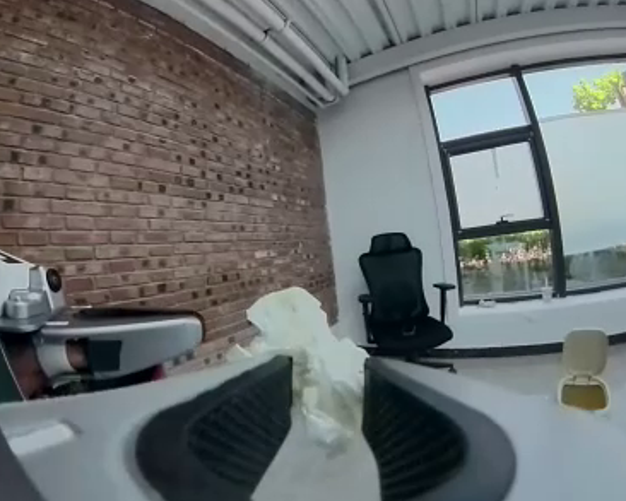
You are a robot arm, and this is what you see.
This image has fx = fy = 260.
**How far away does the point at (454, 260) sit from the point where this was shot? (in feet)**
around 6.5 feet

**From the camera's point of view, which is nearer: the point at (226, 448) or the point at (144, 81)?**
the point at (226, 448)

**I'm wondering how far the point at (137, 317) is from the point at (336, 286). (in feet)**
around 8.1 feet

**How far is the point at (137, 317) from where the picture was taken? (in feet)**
around 0.5 feet

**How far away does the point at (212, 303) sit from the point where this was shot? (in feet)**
around 4.5 feet

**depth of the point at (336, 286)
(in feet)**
around 8.5 feet

